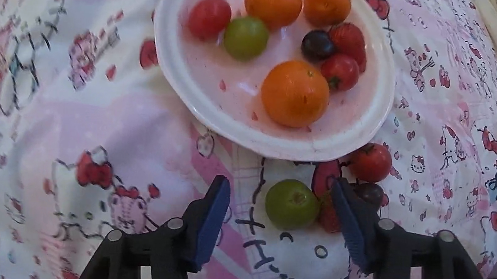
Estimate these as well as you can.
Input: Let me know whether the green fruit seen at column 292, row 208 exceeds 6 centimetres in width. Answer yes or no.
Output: no
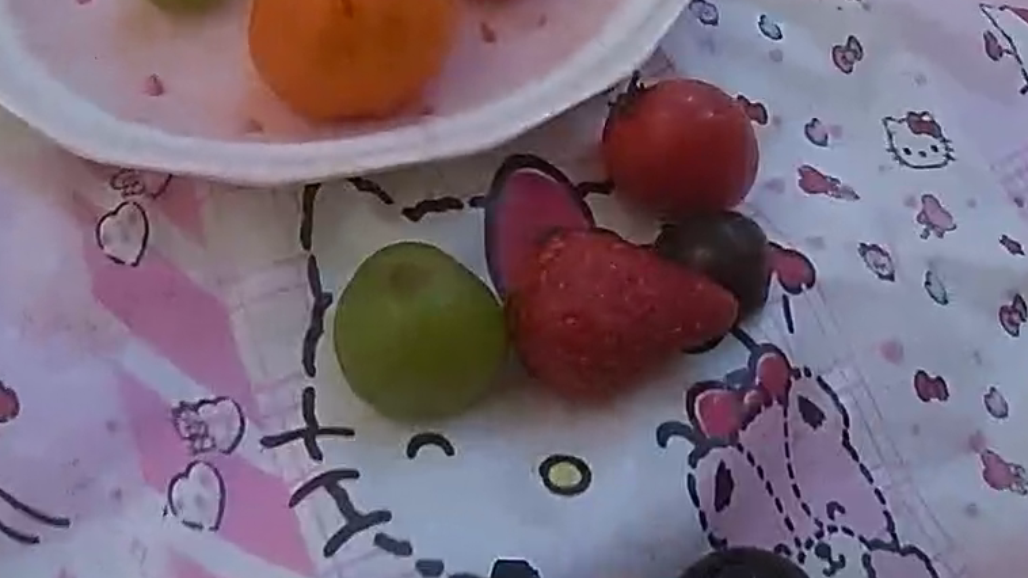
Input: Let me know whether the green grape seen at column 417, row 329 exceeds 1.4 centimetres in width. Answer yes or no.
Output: yes
